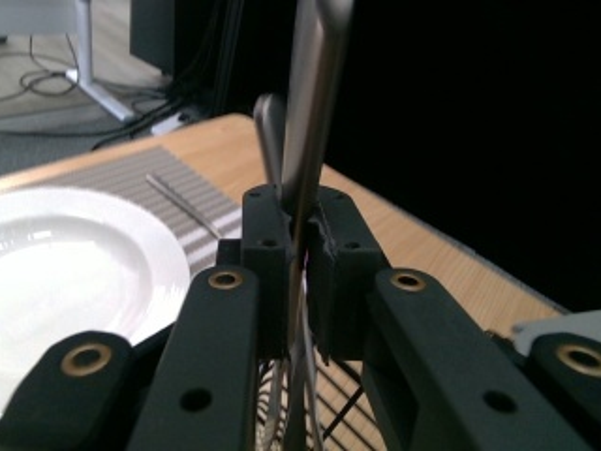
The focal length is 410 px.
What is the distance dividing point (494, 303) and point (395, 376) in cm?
43.2

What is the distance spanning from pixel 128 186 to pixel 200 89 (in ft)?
5.142

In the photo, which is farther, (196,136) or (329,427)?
(196,136)

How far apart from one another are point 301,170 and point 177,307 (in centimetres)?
23.4

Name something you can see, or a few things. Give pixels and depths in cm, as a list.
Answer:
- white plate [27, 282]: 30.2 cm

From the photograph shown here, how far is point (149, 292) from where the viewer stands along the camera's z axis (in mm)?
310

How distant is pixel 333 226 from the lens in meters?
0.092

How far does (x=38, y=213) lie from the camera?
330 millimetres

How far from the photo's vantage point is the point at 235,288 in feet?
0.237

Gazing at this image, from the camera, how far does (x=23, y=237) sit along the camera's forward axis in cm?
32.1

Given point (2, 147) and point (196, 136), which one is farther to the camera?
point (2, 147)

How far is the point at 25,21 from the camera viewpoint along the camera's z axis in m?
1.533

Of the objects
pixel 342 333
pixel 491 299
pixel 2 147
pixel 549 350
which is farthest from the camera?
pixel 2 147

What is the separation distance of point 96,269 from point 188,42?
172.0 cm

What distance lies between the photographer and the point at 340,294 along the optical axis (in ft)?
0.277

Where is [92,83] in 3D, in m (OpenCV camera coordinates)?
(-0.994, -0.680, 1.871)

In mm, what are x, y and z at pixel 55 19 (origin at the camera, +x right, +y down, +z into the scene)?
(-1018, -856, 1604)

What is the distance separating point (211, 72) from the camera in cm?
177.7
